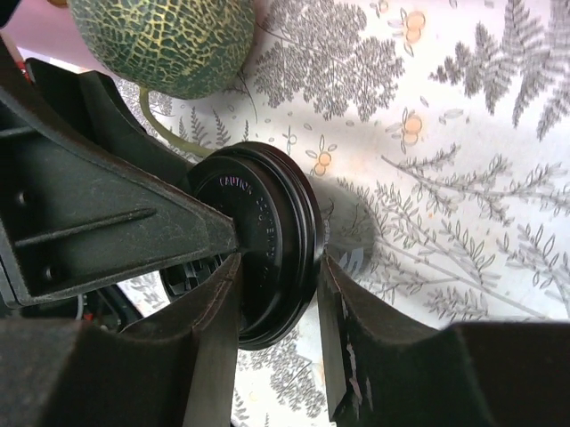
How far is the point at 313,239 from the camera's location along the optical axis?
141mm

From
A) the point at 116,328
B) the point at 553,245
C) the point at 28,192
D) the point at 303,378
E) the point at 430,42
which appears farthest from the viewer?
the point at 116,328

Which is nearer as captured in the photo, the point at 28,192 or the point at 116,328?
the point at 28,192

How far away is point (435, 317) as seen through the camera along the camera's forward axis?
0.195m

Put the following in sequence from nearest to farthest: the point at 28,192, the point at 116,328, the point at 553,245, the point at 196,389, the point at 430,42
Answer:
the point at 196,389, the point at 28,192, the point at 553,245, the point at 430,42, the point at 116,328

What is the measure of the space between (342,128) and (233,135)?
102 mm

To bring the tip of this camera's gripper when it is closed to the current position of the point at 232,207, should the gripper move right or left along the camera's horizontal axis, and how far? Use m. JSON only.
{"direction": "left", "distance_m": 0.021}

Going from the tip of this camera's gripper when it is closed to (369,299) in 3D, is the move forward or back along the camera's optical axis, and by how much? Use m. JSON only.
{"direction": "back", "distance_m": 0.055}

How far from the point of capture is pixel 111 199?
0.136 metres

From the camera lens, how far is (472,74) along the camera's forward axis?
183 millimetres

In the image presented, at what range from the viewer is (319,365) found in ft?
0.789

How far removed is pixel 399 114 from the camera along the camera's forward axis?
207mm

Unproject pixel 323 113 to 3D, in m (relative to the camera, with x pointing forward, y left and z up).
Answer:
(0.239, -0.026, 0.071)

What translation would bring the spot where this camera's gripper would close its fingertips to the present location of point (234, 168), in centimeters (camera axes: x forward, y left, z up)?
(0.1, 2.0, 4.0)

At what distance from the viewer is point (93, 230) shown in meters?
0.139

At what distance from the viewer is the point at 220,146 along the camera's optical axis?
301 millimetres

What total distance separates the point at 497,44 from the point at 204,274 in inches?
7.33

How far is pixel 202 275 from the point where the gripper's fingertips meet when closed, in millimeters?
42

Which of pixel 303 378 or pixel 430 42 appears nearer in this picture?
pixel 430 42

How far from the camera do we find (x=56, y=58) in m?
0.360

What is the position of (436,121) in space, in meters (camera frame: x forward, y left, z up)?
(0.194, -0.085, 0.054)

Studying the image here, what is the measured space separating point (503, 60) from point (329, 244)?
0.141m

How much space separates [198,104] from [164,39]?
4.63 inches

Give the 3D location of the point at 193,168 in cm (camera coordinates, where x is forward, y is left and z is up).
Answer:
(17.2, 4.5, 2.4)

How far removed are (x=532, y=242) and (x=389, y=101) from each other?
109mm

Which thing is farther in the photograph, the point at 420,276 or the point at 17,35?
the point at 17,35

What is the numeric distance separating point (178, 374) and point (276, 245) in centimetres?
8.1
